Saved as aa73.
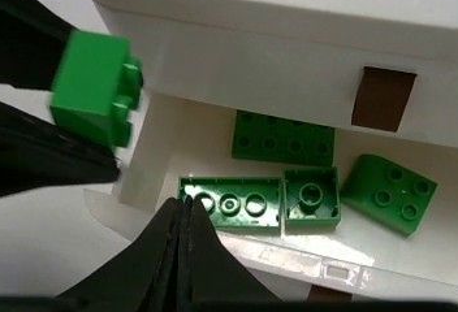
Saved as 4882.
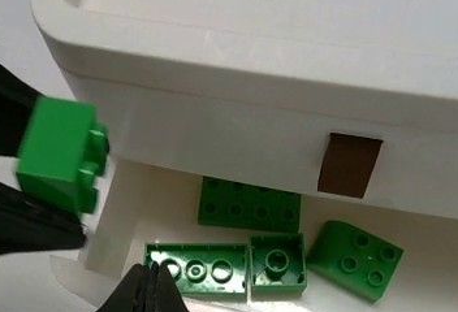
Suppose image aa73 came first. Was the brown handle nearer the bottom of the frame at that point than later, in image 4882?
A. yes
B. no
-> B
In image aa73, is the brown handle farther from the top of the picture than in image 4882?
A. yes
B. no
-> B
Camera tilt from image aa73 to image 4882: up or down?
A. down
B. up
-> B
